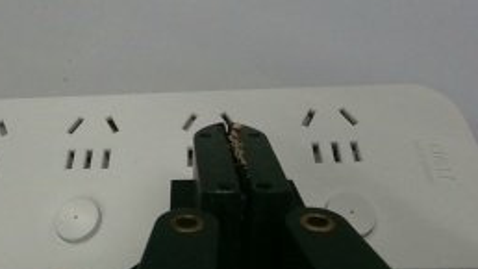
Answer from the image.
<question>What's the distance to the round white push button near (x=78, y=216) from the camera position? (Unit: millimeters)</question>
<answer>125 millimeters</answer>
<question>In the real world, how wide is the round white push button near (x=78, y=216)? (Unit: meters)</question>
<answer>0.014 meters</answer>
